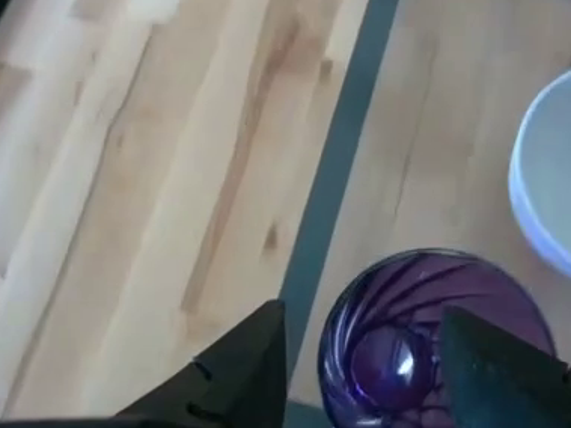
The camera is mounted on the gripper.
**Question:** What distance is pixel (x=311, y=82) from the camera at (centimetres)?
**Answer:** roughly 39 centimetres

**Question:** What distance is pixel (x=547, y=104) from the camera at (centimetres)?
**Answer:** roughly 30 centimetres

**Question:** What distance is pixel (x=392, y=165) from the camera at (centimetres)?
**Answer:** roughly 37 centimetres

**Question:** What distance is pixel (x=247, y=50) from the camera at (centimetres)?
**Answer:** roughly 41 centimetres

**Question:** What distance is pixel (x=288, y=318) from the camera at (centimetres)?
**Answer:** roughly 34 centimetres

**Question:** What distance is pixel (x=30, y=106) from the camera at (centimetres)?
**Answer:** roughly 41 centimetres

